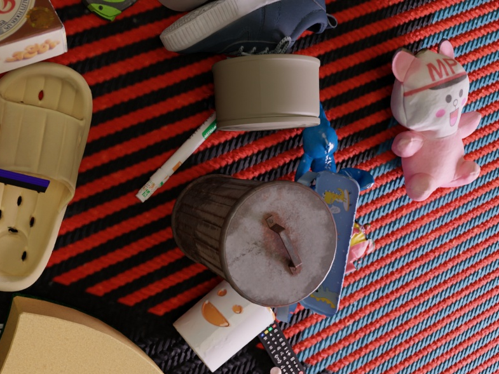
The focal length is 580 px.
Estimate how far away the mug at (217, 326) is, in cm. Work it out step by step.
Opposite edges: (203, 363), (270, 308)
Actual size: about 11.1 cm
Apparent size = sqrt((270 - 203)^2 + (363 - 308)^2) = 87 px
Distance from the camera = focal length * actual size / apparent size = 580 * 11.1 / 87 = 74.0 cm
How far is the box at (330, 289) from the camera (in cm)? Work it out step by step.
Opposite edges: (313, 171), (287, 322)
Actual size: about 19.7 cm
Apparent size = sqrt((313 - 287)^2 + (322 - 171)^2) = 153 px
Distance from the camera = focal length * actual size / apparent size = 580 * 19.7 / 153 = 74.7 cm
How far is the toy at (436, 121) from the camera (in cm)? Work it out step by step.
Opposite edges: (405, 49), (451, 187)
Actual size: about 20.5 cm
Apparent size = sqrt((451 - 405)^2 + (187 - 49)^2) = 145 px
Distance from the camera = focal length * actual size / apparent size = 580 * 20.5 / 145 = 82.0 cm
